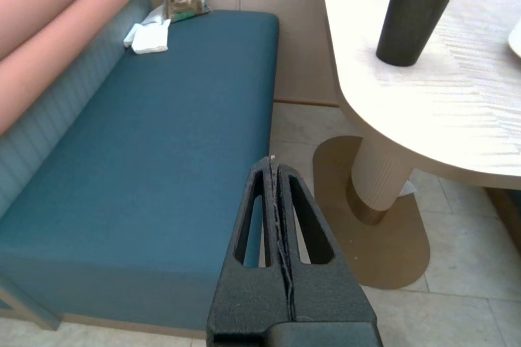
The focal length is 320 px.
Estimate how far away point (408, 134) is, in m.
0.38
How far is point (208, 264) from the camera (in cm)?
56.1
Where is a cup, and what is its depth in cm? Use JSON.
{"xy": [408, 31], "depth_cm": 44.1}
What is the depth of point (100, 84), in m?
0.94
